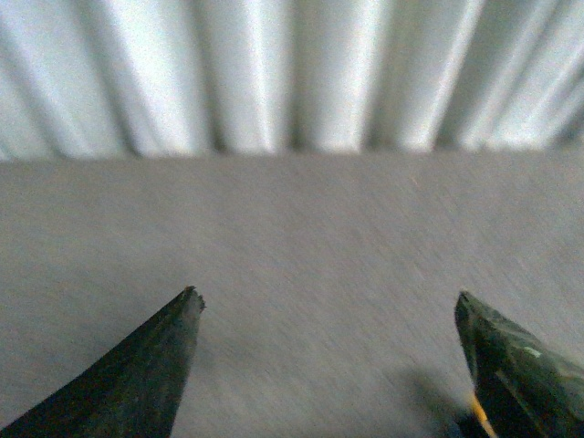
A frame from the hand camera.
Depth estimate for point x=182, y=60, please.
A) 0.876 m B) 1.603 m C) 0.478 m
C
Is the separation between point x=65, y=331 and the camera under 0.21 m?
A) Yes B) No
B
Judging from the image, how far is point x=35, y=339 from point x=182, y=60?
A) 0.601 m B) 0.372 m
B
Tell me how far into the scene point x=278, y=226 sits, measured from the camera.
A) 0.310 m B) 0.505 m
B
